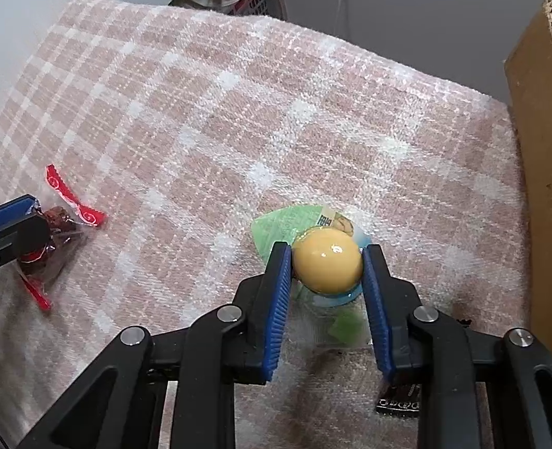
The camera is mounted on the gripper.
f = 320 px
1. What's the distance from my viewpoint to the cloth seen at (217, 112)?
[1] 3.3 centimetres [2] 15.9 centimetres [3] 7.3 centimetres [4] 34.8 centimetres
2
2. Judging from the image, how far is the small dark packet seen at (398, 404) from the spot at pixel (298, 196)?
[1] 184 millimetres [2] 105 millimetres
2
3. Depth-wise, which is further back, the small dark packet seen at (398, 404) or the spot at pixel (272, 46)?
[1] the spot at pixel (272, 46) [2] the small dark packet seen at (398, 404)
1
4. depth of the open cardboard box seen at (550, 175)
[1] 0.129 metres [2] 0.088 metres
2
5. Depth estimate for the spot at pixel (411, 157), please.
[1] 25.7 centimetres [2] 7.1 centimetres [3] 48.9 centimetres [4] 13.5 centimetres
4
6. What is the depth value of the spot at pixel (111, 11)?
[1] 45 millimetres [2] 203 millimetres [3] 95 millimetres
2
